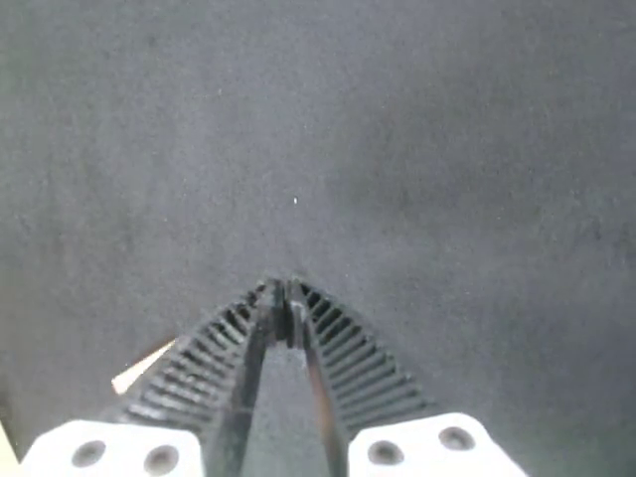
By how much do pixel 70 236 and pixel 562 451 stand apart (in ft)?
0.64

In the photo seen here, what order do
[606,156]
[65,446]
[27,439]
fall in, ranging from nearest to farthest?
[65,446]
[606,156]
[27,439]

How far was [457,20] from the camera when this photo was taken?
5.91 inches

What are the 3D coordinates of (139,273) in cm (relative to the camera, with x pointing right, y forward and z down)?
(-6.4, 16.7, 1.6)

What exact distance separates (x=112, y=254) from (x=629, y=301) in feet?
0.60

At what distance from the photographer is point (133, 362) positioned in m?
0.17

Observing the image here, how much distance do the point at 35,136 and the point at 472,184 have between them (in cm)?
15.9

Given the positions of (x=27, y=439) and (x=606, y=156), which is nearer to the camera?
(x=606, y=156)

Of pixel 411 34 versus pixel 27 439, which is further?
pixel 27 439

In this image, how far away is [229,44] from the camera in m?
0.16

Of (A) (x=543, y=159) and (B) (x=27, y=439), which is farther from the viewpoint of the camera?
(B) (x=27, y=439)

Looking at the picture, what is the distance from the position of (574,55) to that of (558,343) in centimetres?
9.7

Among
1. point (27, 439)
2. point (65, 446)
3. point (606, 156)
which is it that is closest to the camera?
point (65, 446)

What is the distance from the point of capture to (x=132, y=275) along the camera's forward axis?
16.7cm

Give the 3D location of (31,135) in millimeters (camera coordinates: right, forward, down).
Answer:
(-104, 167, -35)

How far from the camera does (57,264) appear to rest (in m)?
0.17

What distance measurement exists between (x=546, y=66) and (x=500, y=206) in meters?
0.05

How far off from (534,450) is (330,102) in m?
0.14

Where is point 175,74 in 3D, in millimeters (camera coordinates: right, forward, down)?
(-48, 159, -55)

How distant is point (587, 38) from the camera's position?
5.78 inches

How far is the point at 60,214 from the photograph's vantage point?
0.551ft

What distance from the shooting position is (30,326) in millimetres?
174

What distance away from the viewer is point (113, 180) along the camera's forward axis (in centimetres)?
16.5
